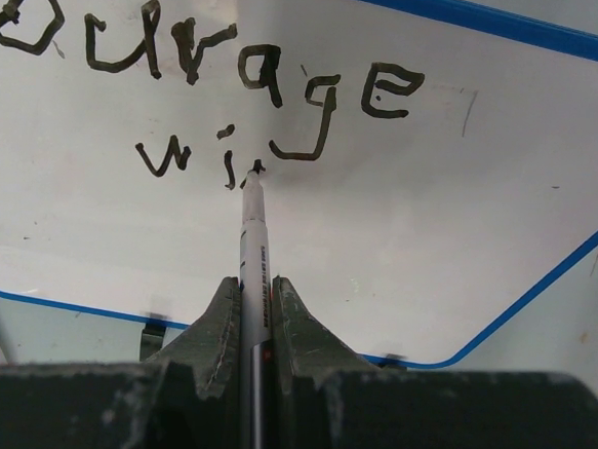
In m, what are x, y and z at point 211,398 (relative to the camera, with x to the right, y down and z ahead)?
(-0.012, 0.024, 0.059)

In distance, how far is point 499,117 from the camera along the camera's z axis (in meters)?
0.158

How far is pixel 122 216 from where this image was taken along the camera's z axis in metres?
0.198

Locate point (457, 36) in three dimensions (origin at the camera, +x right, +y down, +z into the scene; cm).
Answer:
(4.7, -5.6, 13.6)

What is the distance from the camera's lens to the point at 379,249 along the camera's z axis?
215 mm

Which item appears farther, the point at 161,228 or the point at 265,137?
the point at 161,228

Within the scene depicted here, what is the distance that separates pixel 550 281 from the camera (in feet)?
0.745

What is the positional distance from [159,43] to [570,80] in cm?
13.1

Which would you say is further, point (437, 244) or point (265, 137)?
point (437, 244)

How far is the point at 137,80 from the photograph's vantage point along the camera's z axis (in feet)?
0.484

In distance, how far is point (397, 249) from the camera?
0.214 meters

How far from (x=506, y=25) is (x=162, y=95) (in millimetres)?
110

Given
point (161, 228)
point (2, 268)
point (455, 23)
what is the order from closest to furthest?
point (455, 23)
point (161, 228)
point (2, 268)

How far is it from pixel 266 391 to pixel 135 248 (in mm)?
143

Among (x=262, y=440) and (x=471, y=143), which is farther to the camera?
(x=471, y=143)

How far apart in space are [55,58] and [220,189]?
77 millimetres

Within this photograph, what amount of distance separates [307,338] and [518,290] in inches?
7.12

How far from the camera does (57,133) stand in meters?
0.163

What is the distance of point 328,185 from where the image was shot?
0.183 metres

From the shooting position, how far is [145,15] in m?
0.131

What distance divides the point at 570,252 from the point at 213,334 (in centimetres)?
18.5

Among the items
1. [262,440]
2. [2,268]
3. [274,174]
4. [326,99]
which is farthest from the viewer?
[2,268]

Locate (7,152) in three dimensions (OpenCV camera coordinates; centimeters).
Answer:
(-11.8, -2.9, 16.9)
